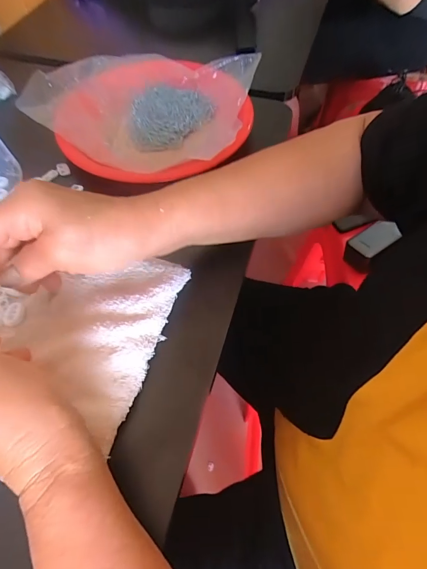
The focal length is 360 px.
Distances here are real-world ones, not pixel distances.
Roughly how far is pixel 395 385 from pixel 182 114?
15.38 inches

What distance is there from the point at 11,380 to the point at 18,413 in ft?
0.059

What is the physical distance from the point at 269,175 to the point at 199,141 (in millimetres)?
174

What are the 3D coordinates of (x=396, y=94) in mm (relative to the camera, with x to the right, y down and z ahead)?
(421, -436, 825)

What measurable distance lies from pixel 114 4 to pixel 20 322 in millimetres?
599

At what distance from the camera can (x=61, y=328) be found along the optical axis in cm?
29.2

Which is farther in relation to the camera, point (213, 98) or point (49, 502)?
point (213, 98)

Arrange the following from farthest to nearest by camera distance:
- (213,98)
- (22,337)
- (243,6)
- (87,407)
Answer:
1. (243,6)
2. (213,98)
3. (22,337)
4. (87,407)

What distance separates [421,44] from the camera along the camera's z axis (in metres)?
1.005

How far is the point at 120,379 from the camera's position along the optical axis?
266 mm

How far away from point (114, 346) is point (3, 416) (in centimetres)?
9.6

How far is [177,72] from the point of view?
48.3 cm

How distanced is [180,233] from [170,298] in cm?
6.6

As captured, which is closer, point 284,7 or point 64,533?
point 64,533

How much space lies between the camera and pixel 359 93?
3.638 feet

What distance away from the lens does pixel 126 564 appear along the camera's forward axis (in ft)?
0.582

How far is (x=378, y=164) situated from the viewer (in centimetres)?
30.1

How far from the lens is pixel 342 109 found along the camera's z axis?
115.1cm

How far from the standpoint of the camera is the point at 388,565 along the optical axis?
0.176 m

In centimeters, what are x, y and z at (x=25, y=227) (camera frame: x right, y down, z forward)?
(-11.8, -3.6, 22.6)

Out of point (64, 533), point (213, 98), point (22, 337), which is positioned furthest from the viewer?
point (213, 98)

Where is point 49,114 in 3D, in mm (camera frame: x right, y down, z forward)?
(-184, -190, 403)

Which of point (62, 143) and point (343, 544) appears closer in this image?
point (343, 544)
